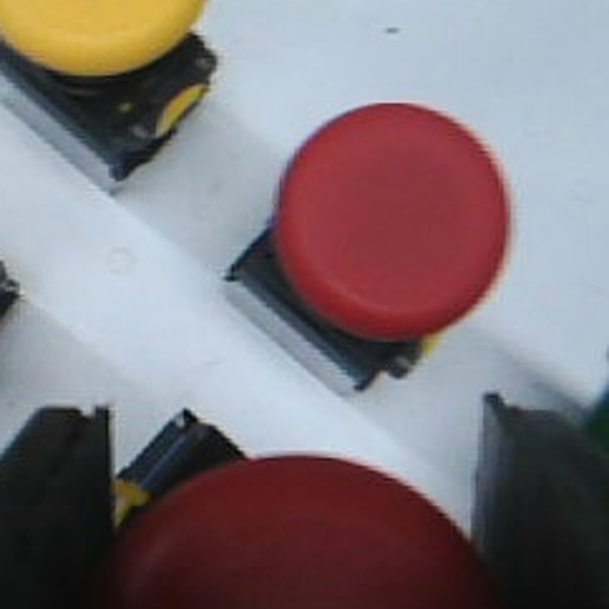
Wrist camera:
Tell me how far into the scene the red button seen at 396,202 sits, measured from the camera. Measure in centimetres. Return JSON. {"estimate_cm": 19.3}
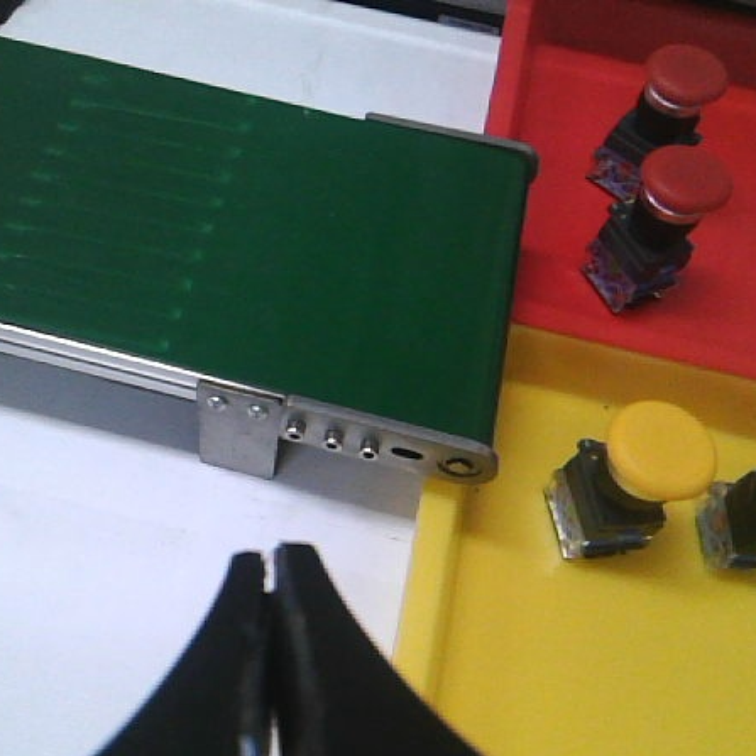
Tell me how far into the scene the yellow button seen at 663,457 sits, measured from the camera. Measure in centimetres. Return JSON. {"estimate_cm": 29.1}
